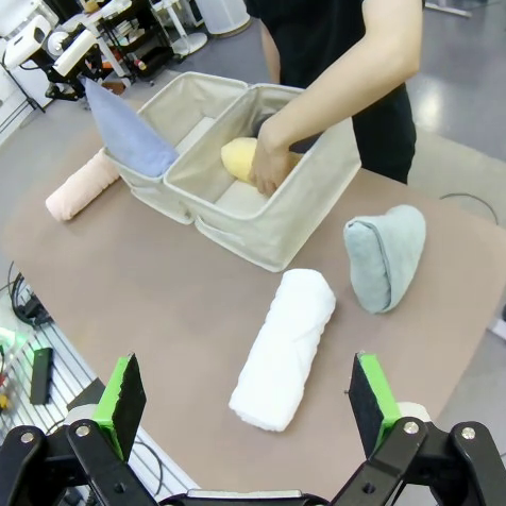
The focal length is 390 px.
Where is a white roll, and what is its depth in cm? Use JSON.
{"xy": [267, 394], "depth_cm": 46.3}
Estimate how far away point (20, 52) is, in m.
0.45
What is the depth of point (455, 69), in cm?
195.7
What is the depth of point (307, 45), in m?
0.68
